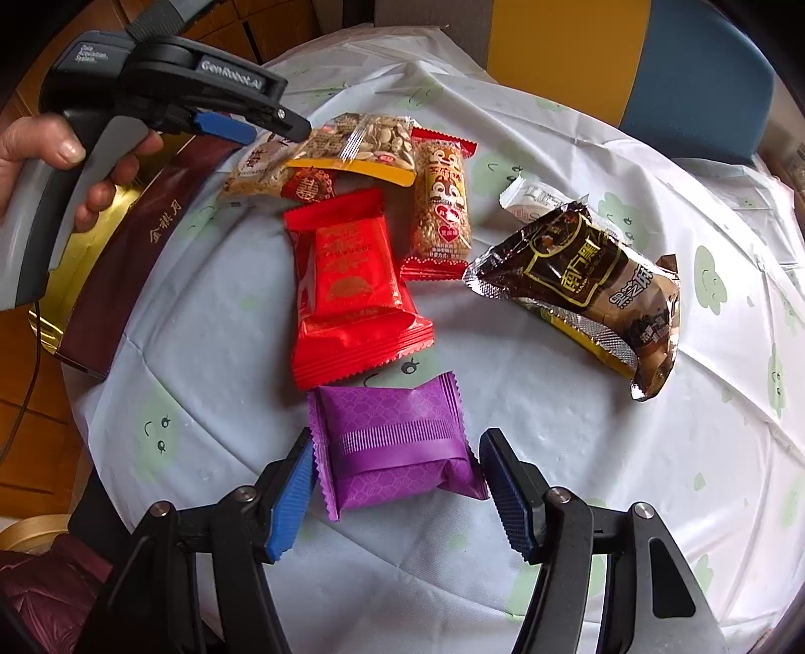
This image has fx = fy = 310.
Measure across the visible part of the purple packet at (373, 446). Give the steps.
True size ≈ 5.2 cm
Opposite edges: (314, 455), (465, 433)
Size in pixels = √((465 − 314)² + (455 − 433)²) = 153 px
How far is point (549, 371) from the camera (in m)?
0.138
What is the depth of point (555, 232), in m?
0.120
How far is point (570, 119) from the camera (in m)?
0.209
